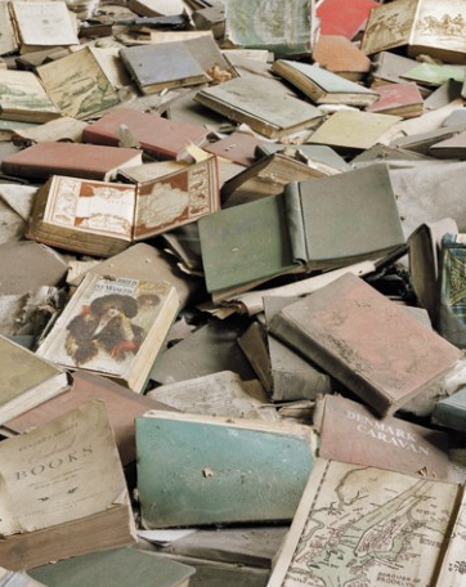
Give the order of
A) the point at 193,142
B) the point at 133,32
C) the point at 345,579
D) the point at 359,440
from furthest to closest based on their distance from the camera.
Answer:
1. the point at 133,32
2. the point at 193,142
3. the point at 359,440
4. the point at 345,579

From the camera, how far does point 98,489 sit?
6.15 ft

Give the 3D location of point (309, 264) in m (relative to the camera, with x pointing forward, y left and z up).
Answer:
(2.61, -0.17, 0.07)

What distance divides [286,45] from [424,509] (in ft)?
8.90

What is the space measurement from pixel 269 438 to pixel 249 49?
2494 millimetres

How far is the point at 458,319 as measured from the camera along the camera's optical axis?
8.17ft

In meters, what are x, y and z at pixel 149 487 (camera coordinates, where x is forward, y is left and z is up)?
(1.97, 0.14, -0.32)

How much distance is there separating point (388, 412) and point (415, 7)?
2577mm

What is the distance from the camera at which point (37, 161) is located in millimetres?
3136

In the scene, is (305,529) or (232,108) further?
(232,108)

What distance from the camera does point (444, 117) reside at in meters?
3.67

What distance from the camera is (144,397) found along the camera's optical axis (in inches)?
89.5

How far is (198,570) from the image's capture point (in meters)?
1.87

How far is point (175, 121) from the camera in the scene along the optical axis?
11.6ft

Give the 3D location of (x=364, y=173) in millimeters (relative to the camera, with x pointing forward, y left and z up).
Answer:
(2713, -309, 283)

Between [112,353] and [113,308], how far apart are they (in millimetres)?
139

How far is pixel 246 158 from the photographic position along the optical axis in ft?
10.6

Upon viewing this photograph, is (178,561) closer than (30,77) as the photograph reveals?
Yes

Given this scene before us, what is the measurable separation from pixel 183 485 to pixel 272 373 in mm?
408

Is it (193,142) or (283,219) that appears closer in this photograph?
(283,219)

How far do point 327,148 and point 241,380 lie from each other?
1.15m

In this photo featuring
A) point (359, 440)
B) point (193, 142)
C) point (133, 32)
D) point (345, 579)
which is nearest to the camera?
point (345, 579)

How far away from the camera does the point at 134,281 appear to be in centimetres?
254
